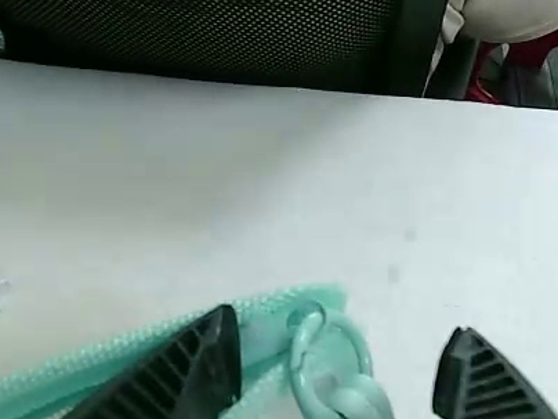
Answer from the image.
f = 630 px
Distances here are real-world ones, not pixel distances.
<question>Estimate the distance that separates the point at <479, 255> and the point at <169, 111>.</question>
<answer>21.3 cm.</answer>
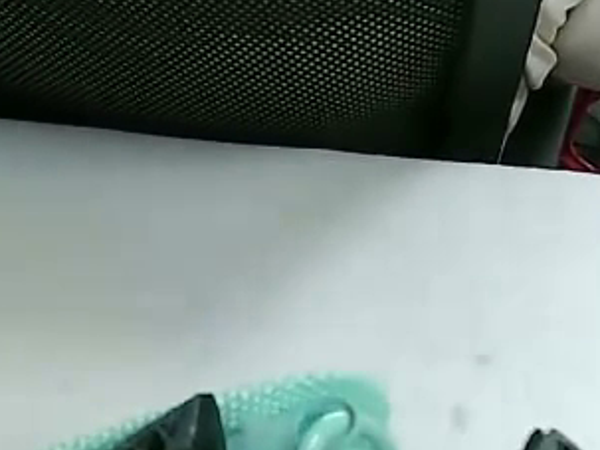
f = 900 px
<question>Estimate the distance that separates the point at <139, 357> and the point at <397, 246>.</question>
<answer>9.8 cm.</answer>
